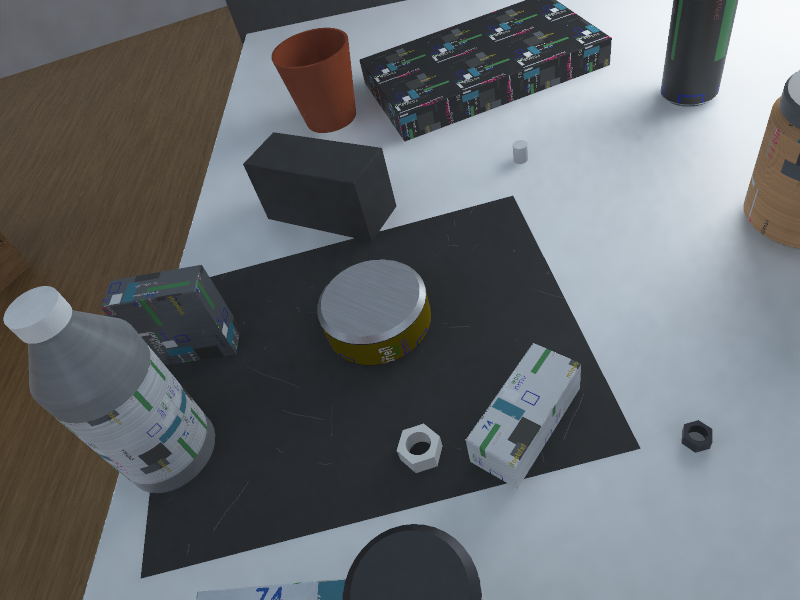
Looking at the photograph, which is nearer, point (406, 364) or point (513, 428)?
point (513, 428)

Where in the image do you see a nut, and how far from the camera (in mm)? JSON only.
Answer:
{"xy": [417, 437], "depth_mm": 411}

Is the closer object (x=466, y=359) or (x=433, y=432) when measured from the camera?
(x=433, y=432)

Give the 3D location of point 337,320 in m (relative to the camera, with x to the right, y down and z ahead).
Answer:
(-0.046, 0.015, 0.455)

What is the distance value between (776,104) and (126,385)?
0.471 m

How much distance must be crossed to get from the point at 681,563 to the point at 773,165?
0.922ft

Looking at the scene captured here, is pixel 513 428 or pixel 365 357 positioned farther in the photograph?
pixel 365 357

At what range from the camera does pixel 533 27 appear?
2.280 feet

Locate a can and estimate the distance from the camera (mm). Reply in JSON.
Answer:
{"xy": [375, 312], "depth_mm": 453}

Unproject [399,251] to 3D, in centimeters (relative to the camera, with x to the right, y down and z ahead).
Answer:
(0.0, -4.3, 54.2)

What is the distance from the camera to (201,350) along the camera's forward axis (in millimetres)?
492

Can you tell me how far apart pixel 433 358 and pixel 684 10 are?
1.251 ft

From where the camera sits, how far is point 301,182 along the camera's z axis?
21.18 inches

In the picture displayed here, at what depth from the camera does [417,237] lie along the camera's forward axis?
0.550m

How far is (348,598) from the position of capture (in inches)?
9.08

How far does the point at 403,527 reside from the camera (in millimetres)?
246

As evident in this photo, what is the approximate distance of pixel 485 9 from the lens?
2.682ft

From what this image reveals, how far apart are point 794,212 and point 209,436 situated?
0.449 m

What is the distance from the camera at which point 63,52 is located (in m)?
3.313
